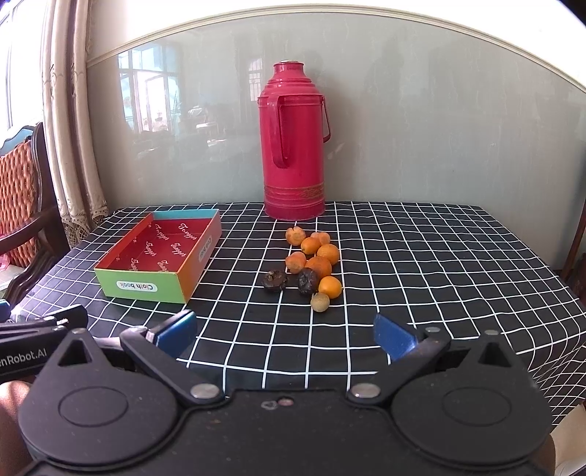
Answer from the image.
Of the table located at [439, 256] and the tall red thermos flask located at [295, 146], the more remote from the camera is the tall red thermos flask.
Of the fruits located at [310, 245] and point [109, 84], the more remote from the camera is point [109, 84].
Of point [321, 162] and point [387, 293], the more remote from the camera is point [321, 162].
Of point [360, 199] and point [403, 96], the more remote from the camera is point [360, 199].
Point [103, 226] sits 642 mm from the camera.
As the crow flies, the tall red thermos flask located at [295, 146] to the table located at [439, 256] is 360 mm.
